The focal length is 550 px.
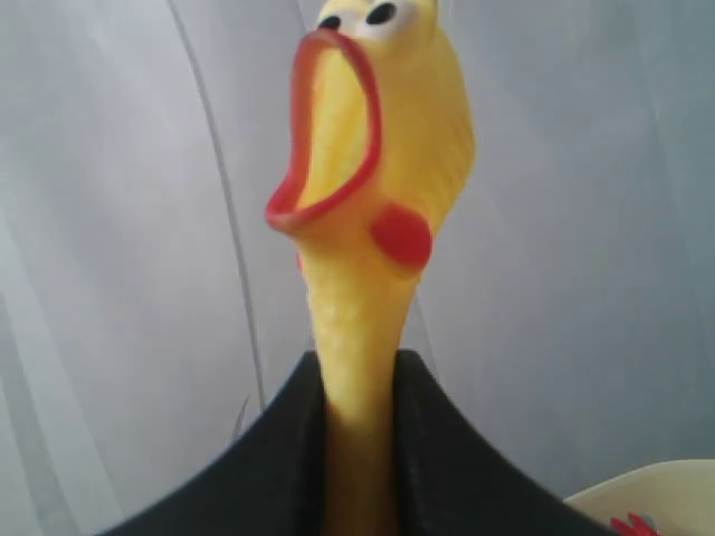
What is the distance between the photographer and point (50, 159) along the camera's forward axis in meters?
0.380

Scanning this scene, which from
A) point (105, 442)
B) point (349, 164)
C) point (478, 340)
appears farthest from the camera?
point (478, 340)

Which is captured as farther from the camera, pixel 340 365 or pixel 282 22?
pixel 282 22

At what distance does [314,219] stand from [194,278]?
32.7 cm

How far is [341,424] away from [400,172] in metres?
0.048

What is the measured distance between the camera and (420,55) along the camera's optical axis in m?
0.102

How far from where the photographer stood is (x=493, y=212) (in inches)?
18.13

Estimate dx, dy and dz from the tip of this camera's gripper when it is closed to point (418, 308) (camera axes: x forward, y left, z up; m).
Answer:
(0.330, -0.049, -0.022)

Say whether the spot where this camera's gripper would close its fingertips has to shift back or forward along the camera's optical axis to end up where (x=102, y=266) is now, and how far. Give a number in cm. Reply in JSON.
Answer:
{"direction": "forward", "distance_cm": 27.1}

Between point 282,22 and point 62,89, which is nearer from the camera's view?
point 62,89

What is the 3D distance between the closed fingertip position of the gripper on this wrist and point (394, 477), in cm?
2.3

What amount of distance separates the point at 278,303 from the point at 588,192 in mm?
283

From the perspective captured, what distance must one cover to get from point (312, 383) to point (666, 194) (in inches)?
19.62

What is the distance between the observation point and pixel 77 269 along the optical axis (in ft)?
1.272

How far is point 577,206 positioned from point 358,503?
17.07 inches

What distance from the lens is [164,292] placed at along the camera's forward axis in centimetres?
40.0

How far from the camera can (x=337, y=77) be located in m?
0.102

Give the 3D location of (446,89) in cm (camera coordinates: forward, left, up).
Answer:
(10.7, -1.7, 3.0)

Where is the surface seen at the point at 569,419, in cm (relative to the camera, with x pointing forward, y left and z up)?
(48.5, -18.6, -15.4)

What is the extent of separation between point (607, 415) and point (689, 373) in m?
0.091

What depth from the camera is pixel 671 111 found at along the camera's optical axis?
0.500 meters

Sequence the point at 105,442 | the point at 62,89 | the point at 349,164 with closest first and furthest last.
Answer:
the point at 349,164 < the point at 62,89 < the point at 105,442

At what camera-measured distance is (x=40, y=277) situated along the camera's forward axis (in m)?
0.384

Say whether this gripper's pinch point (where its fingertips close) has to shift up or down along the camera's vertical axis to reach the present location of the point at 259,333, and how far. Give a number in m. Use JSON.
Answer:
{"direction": "down", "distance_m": 0.037}

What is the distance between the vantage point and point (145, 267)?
1.300 feet

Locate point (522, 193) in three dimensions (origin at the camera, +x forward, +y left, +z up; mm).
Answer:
(467, -141, 42)

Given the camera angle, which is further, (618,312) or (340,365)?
(618,312)
